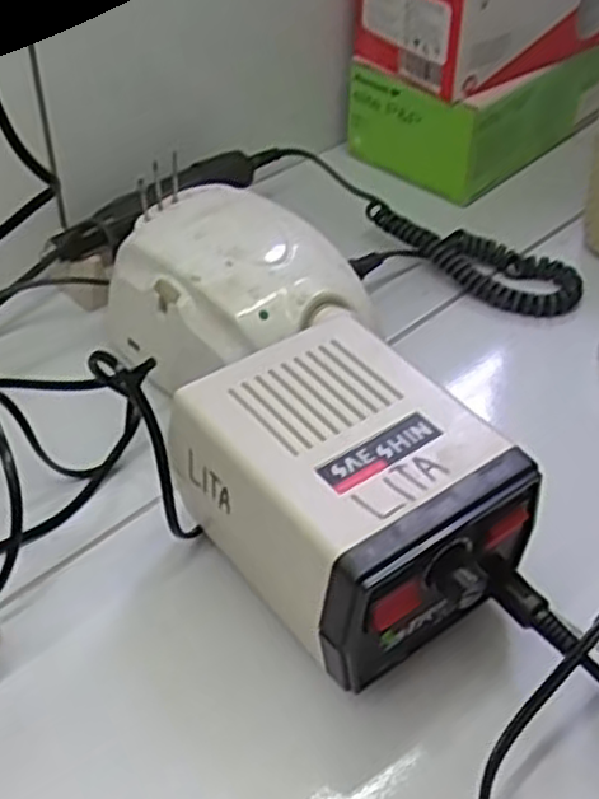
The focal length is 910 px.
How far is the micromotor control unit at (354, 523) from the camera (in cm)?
38.9
